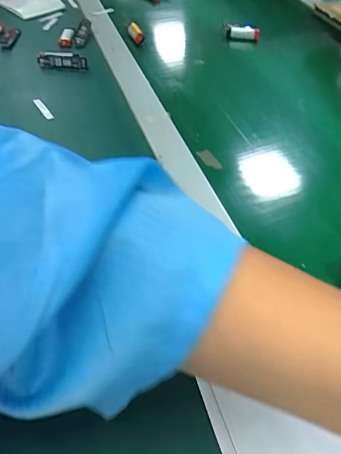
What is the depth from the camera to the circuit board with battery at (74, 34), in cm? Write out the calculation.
Edge pixels: (58, 44), (91, 26)
Physical size across the view: about 6.1 cm
Size in pixels = sqrt((91 - 58)^2 + (44 - 26)^2) = 38 px
Focal length: about 410 px
Depth = focal length * physical size / size in pixels = 410 * 6.1 / 38 = 65.8 cm
